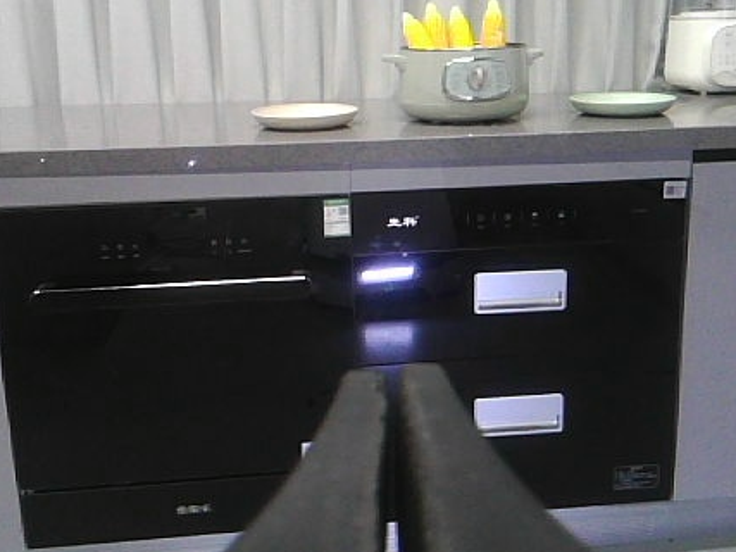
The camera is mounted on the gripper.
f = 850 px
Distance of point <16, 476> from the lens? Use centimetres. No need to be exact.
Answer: Approx. 148 cm
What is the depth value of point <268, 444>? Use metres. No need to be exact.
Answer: Approx. 1.51 m
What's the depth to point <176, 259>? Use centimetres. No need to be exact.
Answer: Approx. 140 cm
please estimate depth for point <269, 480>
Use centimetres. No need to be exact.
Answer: Approx. 153 cm
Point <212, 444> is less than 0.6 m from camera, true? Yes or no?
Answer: No
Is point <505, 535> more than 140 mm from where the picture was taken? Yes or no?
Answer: No
